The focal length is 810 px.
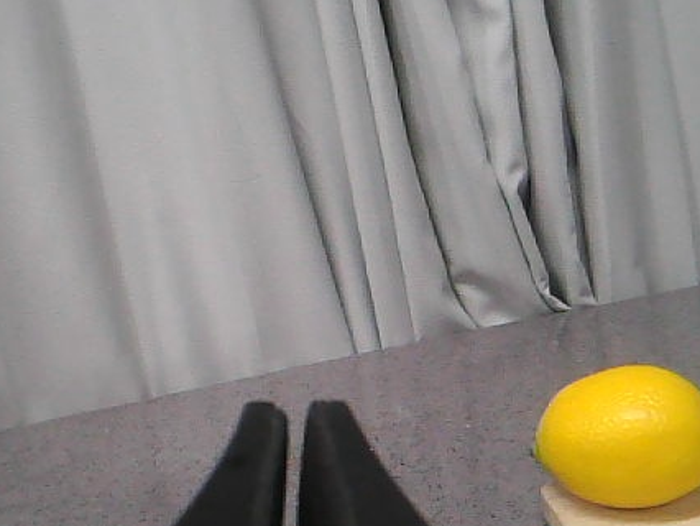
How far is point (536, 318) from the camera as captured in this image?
77.3 centimetres

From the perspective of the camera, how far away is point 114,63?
70.9 cm

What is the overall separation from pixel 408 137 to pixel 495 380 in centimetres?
23.0

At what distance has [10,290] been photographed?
697mm

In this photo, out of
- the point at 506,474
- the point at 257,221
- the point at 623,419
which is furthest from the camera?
the point at 257,221

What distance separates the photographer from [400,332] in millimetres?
764

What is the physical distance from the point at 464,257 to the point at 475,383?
151mm

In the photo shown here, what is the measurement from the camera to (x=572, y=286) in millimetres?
773

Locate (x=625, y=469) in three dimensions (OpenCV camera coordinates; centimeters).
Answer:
(12.5, 9.4, 38.6)

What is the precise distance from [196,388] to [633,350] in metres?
0.38

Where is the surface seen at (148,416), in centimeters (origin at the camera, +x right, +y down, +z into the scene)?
(-17.4, 13.3, 69.8)

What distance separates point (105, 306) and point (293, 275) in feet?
0.57

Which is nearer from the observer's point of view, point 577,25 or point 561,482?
point 561,482

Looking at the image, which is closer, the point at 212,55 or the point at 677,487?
the point at 677,487

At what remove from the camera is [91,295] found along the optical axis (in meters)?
0.72

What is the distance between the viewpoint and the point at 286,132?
2.362 ft

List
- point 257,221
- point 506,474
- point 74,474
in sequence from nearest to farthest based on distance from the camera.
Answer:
point 506,474
point 74,474
point 257,221

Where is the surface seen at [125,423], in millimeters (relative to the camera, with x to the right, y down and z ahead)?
(-193, 138, 694)

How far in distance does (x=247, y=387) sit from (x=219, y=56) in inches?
11.52

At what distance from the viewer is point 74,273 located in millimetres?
710

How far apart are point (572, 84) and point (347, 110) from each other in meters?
0.21

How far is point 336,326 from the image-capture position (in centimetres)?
75.8

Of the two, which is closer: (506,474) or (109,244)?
(506,474)
